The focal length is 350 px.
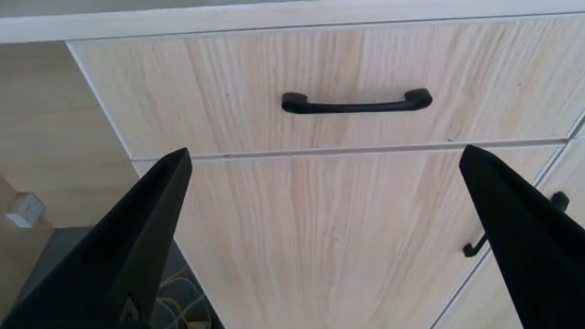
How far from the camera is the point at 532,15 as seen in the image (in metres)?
0.29

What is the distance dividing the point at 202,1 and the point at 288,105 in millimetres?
114

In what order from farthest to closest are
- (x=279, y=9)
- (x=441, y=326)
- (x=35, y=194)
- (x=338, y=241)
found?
1. (x=35, y=194)
2. (x=441, y=326)
3. (x=338, y=241)
4. (x=279, y=9)

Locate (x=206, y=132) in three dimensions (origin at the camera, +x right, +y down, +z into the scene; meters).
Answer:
(-0.091, -0.033, 0.375)

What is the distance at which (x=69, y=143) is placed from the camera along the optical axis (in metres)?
1.03

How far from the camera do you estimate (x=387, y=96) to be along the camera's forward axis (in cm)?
34.5

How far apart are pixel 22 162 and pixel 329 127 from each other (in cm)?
110.5

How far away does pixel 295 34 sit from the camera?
298 millimetres

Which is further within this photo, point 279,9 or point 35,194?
point 35,194

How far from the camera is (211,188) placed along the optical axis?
0.44 meters

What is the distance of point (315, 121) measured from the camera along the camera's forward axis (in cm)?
36.7

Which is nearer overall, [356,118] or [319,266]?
[356,118]

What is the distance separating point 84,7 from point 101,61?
4.3 centimetres

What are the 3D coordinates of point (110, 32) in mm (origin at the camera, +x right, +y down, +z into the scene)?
(-151, -109, 295)

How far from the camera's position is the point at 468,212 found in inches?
19.06

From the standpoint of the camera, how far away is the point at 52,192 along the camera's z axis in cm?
118.4

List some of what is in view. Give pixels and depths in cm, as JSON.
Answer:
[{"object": "black handle", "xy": [356, 108], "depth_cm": 33.0}]

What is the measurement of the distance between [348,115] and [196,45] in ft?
0.52
